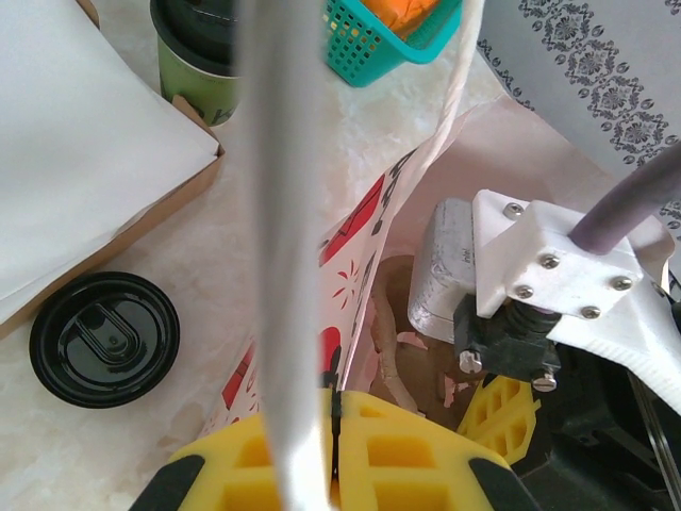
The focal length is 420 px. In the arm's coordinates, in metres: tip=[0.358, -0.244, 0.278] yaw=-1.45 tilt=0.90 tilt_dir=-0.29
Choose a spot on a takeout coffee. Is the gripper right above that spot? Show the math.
Takeout coffee: pixel (200, 48)
Spot straight below the gripper: (183, 409)
Gap right in the picture ≈ -0.032 m (measured parallel to the ground, though from here the point appears right of the landing spot)
Gap up in the picture ≈ 0.225 m
Picture right, in the arm's axes = (cos(yaw), sin(yaw)) = (cos(-1.45), sin(-1.45)) = (0.121, -0.993)
Picture up, in the arm's axes = (-sin(yaw), cos(yaw)) = (0.993, 0.121)
Move = gap right × picture right + gap up × picture up = -0.032 × (0.121, -0.993) + 0.225 × (0.993, 0.121) = (0.220, 0.059) m
Goal = tip + move = (0.358, -0.244) + (0.220, 0.059) = (0.578, -0.185) m
Length of the move = √(0.220² + 0.059²) = 0.228 m
Lined up (within 0.02 m)? 0.228 ≥ 0.02, so no
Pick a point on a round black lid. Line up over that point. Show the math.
Round black lid: pixel (103, 339)
Spot straight below the gripper: (183, 409)
Gap right in the picture ≈ -0.061 m
Gap up in the picture ≈ 0.046 m
Picture right, in the arm's axes = (cos(yaw), sin(yaw)) = (cos(-1.45), sin(-1.45)) = (0.121, -0.993)
Picture up, in the arm's axes = (-sin(yaw), cos(yaw)) = (0.993, 0.121)
Move = gap right × picture right + gap up × picture up = -0.061 × (0.121, -0.993) + 0.046 × (0.993, 0.121) = (0.038, 0.066) m
Goal = tip + move = (0.358, -0.244) + (0.038, 0.066) = (0.396, -0.178) m
Length of the move = √(0.038² + 0.066²) = 0.076 m
Lined up before the move (within 0.02 m)? 0.076 ≥ 0.02, so no
